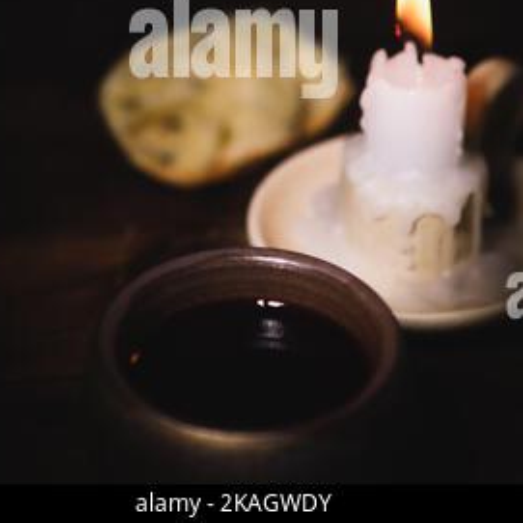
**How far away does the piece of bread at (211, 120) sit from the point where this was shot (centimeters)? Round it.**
Approximately 53 centimeters.

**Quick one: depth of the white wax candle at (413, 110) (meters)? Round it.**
0.45 meters or so.

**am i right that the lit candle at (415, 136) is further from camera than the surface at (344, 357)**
Yep

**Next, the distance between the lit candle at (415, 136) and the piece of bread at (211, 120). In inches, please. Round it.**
approx 4 inches

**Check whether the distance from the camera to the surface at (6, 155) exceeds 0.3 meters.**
Yep

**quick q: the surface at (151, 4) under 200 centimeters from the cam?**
Yep

